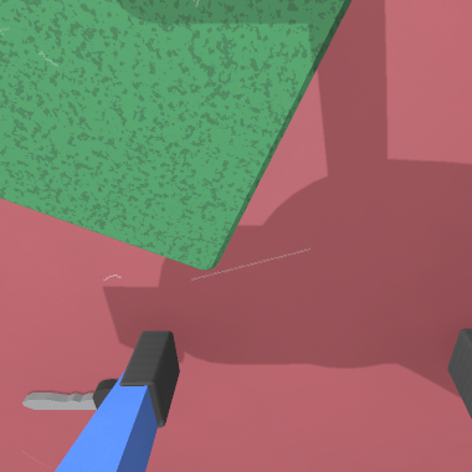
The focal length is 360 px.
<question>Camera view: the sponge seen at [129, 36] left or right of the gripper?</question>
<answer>left</answer>
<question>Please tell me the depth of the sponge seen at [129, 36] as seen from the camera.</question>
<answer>1.9 in</answer>
